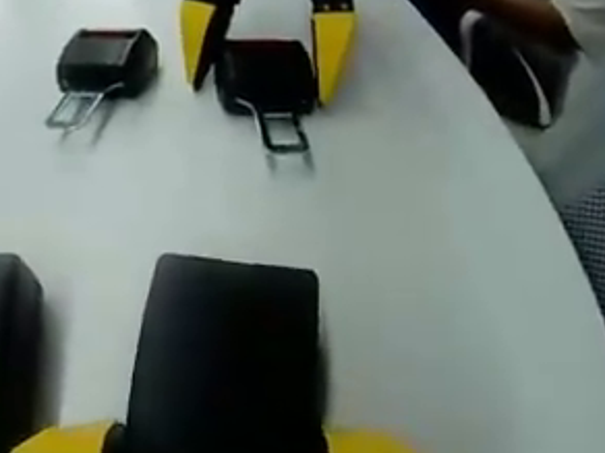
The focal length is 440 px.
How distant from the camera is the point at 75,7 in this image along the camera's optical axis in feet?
0.97

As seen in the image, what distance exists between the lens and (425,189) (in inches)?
7.99

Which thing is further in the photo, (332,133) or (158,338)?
(332,133)

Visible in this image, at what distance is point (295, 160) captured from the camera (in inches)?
7.89

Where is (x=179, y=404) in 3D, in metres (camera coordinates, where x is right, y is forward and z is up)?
(-0.027, 0.094, -0.042)

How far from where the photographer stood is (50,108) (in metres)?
0.20

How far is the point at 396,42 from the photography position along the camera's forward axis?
310mm

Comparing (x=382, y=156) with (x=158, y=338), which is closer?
(x=158, y=338)

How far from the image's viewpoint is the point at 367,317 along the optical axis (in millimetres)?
153

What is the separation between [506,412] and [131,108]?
0.22m

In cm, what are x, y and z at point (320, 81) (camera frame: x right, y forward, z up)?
(1.1, 21.6, 7.3)

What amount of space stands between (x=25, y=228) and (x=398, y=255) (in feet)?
0.49

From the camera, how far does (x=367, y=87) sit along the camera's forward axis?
255 millimetres

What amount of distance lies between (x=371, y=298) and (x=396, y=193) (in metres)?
0.06

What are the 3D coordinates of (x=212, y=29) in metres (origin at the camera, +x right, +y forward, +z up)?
(-0.045, 0.219, 0.107)

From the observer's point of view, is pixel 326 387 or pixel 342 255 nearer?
pixel 326 387

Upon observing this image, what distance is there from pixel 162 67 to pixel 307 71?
0.09 m

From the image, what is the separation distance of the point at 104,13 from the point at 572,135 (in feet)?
1.12

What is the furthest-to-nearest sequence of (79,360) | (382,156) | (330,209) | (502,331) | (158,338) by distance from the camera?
(382,156)
(330,209)
(502,331)
(79,360)
(158,338)

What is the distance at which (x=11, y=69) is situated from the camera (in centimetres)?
22.6

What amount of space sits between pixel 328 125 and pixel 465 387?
142 millimetres

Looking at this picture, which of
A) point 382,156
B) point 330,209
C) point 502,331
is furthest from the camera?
point 382,156

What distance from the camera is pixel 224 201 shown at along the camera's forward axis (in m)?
0.18
